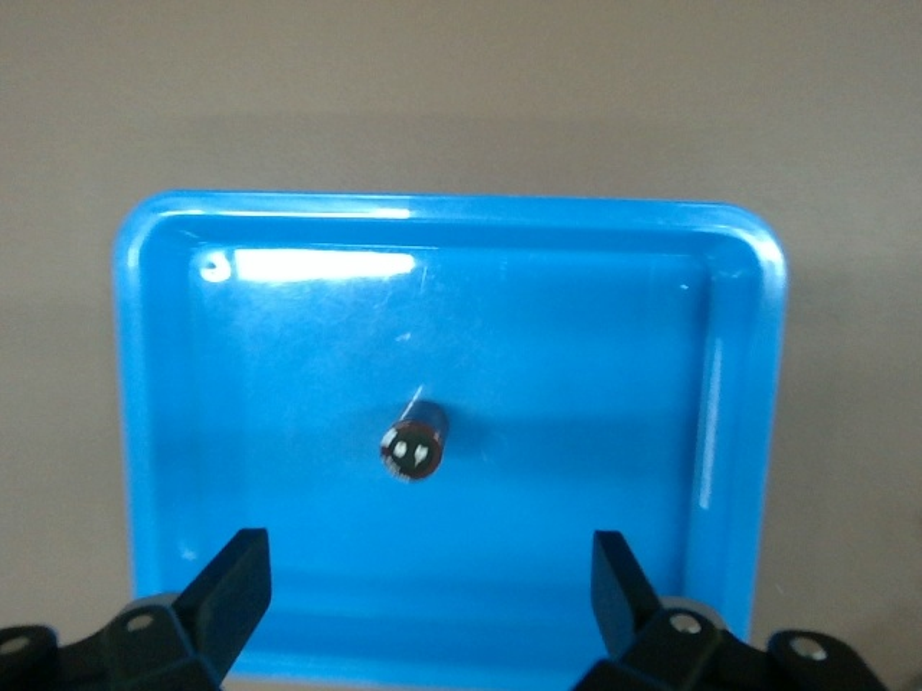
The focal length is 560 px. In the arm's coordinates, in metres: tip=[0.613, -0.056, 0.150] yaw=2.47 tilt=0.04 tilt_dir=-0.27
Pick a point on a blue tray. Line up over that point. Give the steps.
Blue tray: at (431, 209)
Where the gripper would land: (458, 434)
Gap right in the picture ~ -0.009 m
Gap up in the picture ~ 0.118 m
Picture right, in the arm's axes = (cos(yaw), sin(yaw)) = (cos(2.47), sin(2.47)) = (-0.783, 0.622)
Picture up, in the arm's axes = (-sin(yaw), cos(yaw)) = (-0.622, -0.783)
Move = gap right * picture right + gap up * picture up = -0.009 * (-0.783, 0.622) + 0.118 * (-0.622, -0.783) = (-0.066, -0.098) m
New position = tip + move = (0.613, -0.056) + (-0.066, -0.098) = (0.547, -0.154) m
Distance to move = sqrt((-0.066)**2 + (-0.098)**2) = 0.118 m
Lined up already (within 0.02 m)? 0.118 >= 0.02, so no
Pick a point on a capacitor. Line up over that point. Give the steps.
Capacitor: at (414, 441)
Where the gripper would land: (458, 434)
Gap right in the picture ~ -0.017 m
Gap up in the picture ~ 0.009 m
Picture right, in the arm's axes = (cos(yaw), sin(yaw)) = (cos(2.47), sin(2.47)) = (-0.783, 0.622)
Picture up, in the arm's axes = (-sin(yaw), cos(yaw)) = (-0.622, -0.783)
Move = gap right * picture right + gap up * picture up = -0.017 * (-0.783, 0.622) + 0.009 * (-0.622, -0.783) = (0.008, -0.018) m
New position = tip + move = (0.613, -0.056) + (0.008, -0.018) = (0.621, -0.074) m
Distance to move = sqrt(0.008**2 + (-0.018)**2) = 0.01970 m
Lined up already (within 0.02 m)? 0.01970 < 0.02, so yes
